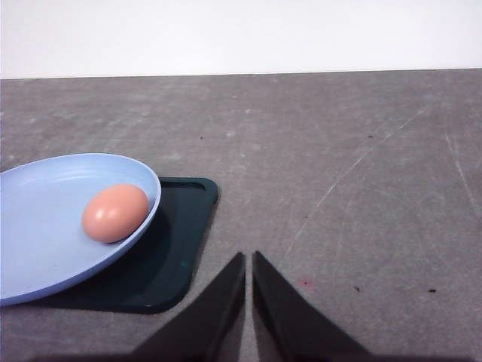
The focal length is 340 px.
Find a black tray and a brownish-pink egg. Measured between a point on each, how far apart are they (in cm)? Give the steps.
Black tray: pixel (176, 249), depth ≈ 28.9 cm
Brownish-pink egg: pixel (115, 212), depth ≈ 27.6 cm
Offset across the image ≈ 5.7 cm
Depth offset = 28.9 - 27.6 = 1.3 cm
Total distance = √(offset across the image² + depth offset²) = √(5.7² + 1.3²) = 5.8 cm
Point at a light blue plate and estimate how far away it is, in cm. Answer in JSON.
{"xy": [44, 226], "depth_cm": 31.8}
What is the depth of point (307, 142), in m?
0.446
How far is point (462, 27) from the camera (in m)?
0.618
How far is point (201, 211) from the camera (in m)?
0.325
